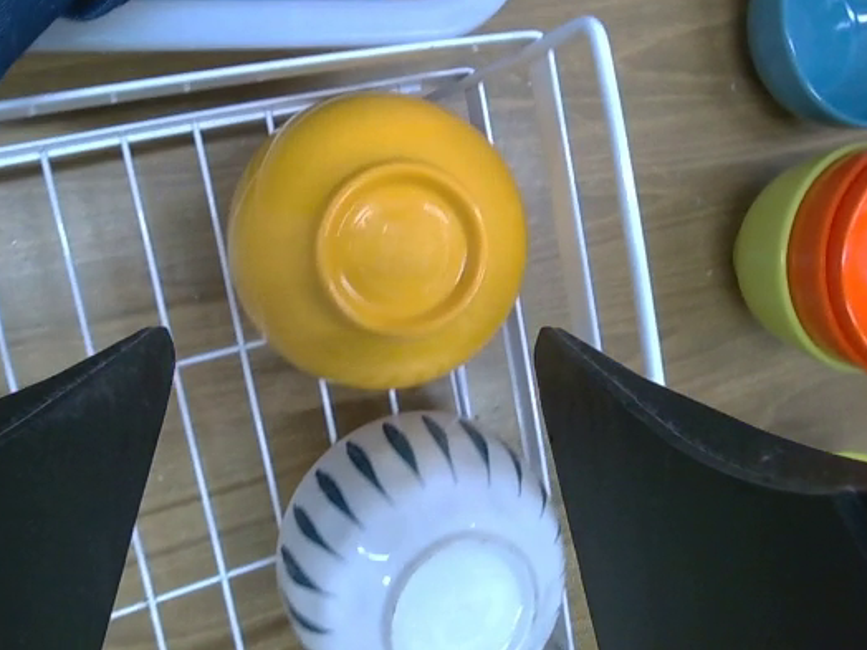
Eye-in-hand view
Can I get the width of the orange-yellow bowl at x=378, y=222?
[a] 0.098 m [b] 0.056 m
a
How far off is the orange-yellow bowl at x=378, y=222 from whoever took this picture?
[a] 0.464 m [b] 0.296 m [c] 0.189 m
c
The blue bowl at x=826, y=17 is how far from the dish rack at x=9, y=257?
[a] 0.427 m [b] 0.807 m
a
